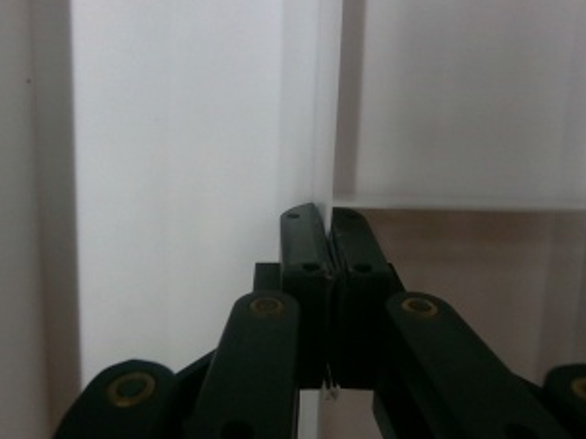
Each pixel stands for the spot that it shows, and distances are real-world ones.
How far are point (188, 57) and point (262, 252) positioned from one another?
0.093m

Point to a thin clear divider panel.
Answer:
(331, 107)

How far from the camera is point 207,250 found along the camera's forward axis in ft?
0.628

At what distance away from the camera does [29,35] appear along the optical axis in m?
0.177

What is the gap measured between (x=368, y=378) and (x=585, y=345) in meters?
0.164

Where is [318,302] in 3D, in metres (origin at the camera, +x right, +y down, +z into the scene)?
(0.005, 0.017, 0.084)

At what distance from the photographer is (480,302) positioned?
0.646 feet

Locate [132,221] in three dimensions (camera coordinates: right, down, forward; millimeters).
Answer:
(-74, 1, 189)

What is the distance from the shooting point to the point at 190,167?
0.188m

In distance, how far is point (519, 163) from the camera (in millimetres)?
193

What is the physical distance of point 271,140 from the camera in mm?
187

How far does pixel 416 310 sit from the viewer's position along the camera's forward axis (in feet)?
0.252

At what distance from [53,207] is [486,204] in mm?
196

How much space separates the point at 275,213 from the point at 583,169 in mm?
141

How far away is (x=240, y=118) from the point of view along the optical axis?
18.6cm
